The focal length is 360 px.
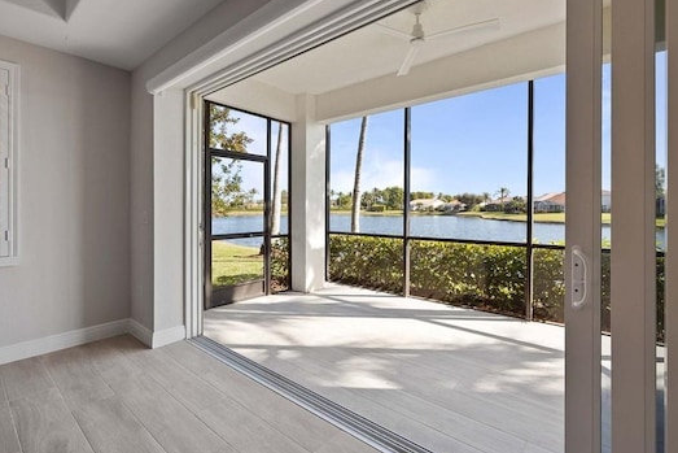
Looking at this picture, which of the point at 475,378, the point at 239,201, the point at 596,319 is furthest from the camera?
the point at 239,201

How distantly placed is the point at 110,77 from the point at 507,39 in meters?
3.70

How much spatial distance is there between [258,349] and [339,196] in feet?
9.97

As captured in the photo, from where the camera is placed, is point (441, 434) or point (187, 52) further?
point (187, 52)

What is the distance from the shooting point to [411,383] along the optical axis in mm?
2476

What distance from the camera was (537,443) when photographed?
1816mm

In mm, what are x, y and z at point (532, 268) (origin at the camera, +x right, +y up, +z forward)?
(2151, -454, 3920)

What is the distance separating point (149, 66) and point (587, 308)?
345 centimetres

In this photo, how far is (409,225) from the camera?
16.5 ft

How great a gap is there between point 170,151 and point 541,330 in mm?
3872

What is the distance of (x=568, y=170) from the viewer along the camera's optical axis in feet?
3.37

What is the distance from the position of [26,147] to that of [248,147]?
2.24 m

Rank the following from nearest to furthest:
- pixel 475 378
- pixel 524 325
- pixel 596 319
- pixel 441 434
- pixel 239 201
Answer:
pixel 596 319
pixel 441 434
pixel 475 378
pixel 524 325
pixel 239 201

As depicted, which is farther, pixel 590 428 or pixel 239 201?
pixel 239 201

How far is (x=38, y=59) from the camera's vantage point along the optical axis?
2.82 meters

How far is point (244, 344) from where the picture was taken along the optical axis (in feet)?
10.5

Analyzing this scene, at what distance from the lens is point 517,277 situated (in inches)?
166

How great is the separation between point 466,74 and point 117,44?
3.18 meters

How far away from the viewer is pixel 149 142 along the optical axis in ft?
10.0

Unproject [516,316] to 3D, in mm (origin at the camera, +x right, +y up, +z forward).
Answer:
(2037, -1014, 4069)

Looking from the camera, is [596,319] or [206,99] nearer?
[596,319]

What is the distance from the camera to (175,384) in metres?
2.46

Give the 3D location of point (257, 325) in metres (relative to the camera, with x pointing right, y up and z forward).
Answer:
(-0.83, -1.00, 3.74)
